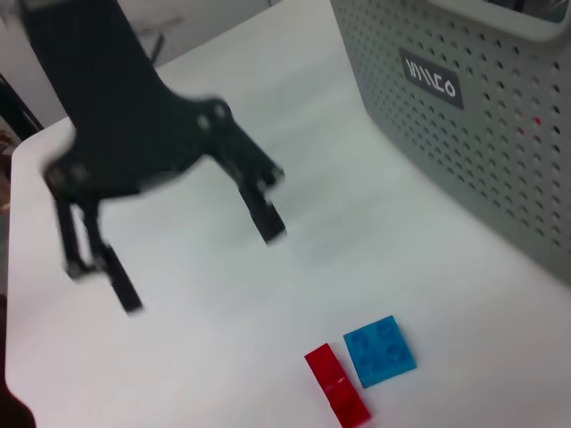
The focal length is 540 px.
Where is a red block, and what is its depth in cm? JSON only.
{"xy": [348, 406], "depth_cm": 28.6}
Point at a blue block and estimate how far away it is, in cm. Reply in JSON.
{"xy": [379, 352], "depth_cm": 30.1}
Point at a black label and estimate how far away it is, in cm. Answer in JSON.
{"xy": [439, 80], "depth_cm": 28.7}
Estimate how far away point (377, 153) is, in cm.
43.0
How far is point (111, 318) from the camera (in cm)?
40.6
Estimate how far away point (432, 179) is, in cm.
38.0
